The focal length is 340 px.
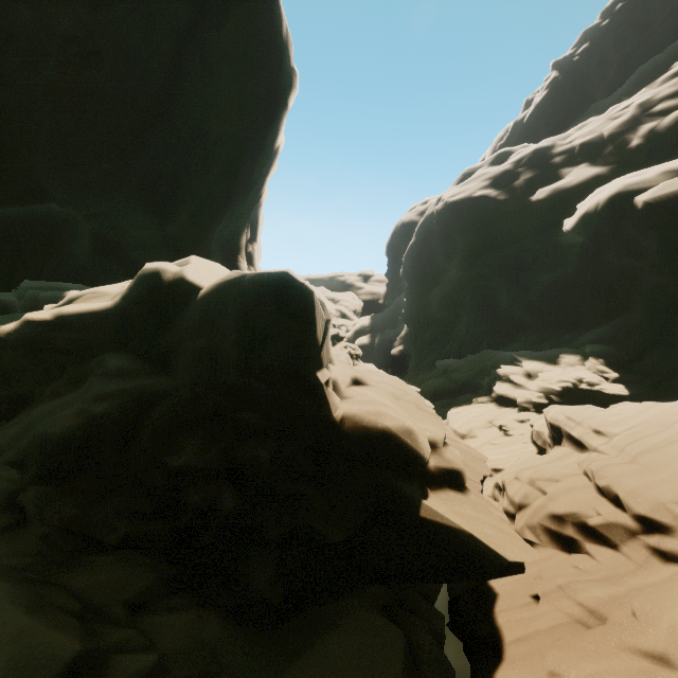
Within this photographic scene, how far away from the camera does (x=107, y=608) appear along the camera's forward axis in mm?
4789

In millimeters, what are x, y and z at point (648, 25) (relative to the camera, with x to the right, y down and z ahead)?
(44703, -45162, 48906)

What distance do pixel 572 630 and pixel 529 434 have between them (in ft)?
40.1

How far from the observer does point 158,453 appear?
16.5 ft

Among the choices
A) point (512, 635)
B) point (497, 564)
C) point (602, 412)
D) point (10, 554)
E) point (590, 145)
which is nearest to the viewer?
point (497, 564)

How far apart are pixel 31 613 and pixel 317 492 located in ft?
11.8

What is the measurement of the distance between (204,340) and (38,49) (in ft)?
65.5

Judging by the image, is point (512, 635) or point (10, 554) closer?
point (10, 554)

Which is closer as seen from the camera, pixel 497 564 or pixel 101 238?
pixel 497 564

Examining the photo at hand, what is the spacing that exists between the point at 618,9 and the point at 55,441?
83361 millimetres

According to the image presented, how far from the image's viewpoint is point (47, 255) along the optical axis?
1515 centimetres

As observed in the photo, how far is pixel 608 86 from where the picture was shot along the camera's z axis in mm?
51719

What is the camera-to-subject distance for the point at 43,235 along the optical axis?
14.8m

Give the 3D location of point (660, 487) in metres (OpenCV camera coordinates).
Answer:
(8.40, 3.89, 8.85)

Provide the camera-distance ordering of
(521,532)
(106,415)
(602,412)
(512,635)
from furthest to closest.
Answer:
(602,412)
(521,532)
(512,635)
(106,415)

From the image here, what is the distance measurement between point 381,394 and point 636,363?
71.4 feet

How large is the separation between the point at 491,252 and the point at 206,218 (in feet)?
101

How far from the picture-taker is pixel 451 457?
19.9ft

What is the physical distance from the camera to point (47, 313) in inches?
265

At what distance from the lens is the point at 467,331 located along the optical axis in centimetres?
4256

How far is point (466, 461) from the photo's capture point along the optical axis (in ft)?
31.2

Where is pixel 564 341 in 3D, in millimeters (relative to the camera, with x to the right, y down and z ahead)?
(17556, 207, 26438)

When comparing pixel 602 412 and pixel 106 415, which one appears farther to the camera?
pixel 602 412
